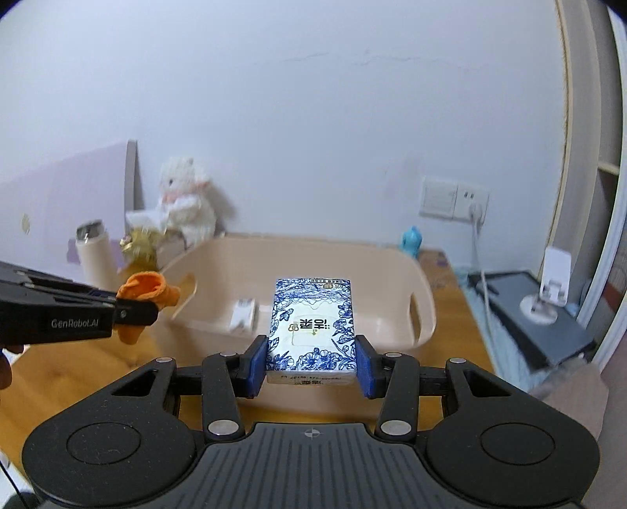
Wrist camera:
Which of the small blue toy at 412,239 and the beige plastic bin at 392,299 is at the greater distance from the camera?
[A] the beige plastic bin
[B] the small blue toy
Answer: [B] the small blue toy
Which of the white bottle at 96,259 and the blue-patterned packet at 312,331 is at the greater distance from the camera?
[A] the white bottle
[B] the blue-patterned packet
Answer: [A] the white bottle
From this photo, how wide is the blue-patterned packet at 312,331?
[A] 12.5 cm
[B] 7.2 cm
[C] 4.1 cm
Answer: [C] 4.1 cm
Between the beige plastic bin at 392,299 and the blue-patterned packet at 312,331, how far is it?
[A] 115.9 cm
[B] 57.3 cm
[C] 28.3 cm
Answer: [C] 28.3 cm
